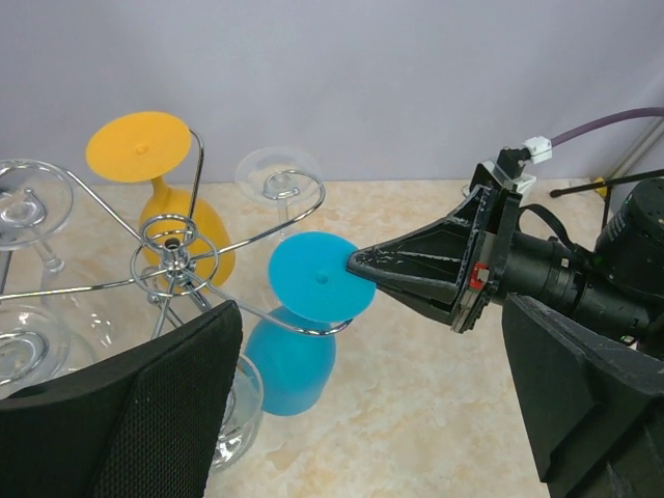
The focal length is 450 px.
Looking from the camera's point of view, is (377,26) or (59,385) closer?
(59,385)

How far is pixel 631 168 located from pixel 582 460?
1085mm

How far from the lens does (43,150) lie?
0.686 metres

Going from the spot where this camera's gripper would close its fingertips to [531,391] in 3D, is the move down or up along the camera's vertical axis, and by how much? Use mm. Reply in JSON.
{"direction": "down", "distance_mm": 20}

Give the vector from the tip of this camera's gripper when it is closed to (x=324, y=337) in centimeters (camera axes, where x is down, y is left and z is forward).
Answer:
(5.4, 2.1, 22.3)

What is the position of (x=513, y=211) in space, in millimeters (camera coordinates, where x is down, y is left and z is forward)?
(-27, -128, 306)

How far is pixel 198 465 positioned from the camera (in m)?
0.115

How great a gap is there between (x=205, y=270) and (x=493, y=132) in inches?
26.04

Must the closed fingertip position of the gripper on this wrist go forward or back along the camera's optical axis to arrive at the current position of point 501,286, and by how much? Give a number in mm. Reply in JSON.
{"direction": "forward", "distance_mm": 152}

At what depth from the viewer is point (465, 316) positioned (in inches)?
12.29

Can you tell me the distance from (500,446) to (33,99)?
776 millimetres

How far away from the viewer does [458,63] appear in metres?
0.689

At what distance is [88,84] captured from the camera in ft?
2.017

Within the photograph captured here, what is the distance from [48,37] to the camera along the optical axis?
0.560 metres

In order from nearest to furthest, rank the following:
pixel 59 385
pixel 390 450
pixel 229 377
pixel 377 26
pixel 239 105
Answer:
1. pixel 59 385
2. pixel 229 377
3. pixel 390 450
4. pixel 377 26
5. pixel 239 105

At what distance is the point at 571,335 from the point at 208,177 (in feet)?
2.448

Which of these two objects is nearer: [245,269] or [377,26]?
[377,26]

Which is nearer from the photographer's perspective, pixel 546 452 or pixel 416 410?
pixel 546 452

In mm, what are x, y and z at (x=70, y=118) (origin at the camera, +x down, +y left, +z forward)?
(-179, 359, 652)

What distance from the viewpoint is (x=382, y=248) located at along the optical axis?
1.052ft

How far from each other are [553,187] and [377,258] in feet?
2.625

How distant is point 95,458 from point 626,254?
10.72 inches

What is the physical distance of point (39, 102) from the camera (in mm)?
624

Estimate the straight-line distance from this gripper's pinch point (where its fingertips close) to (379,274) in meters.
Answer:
0.162

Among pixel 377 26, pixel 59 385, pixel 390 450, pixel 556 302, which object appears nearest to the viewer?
pixel 59 385

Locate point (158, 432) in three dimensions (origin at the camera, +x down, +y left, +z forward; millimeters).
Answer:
(37, 35, 94)

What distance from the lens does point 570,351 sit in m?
0.095
